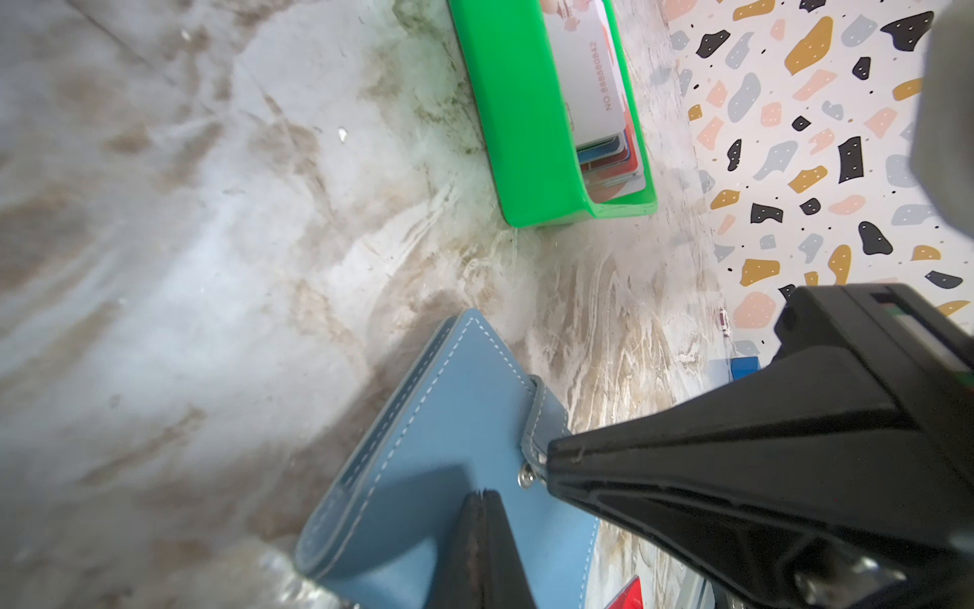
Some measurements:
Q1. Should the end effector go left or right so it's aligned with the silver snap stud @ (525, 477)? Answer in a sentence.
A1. Relative to my fingers, the silver snap stud @ (525, 477) is on my right.

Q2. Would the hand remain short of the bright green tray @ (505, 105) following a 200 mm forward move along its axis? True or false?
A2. false

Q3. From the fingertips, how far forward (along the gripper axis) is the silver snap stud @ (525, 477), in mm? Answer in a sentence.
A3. The forward offset of the silver snap stud @ (525, 477) from the gripper's fingertips along the gripper's axis is 10 mm.

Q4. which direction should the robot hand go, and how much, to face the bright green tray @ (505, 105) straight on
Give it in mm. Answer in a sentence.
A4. To line the gripper up with the bright green tray @ (505, 105), it should move 9 mm right and 97 mm up.

